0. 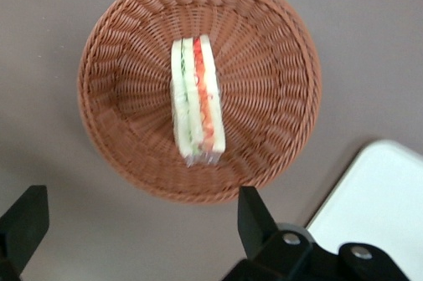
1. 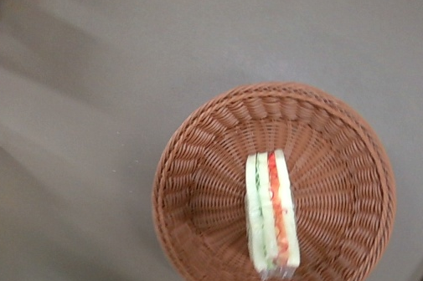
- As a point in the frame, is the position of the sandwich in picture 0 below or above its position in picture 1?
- Above.
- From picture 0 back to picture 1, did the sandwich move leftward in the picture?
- No.
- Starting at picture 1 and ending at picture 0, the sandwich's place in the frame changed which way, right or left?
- Left.
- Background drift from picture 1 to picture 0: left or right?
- Left.
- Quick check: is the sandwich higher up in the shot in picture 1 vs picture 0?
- No.
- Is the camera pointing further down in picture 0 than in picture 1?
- Yes.
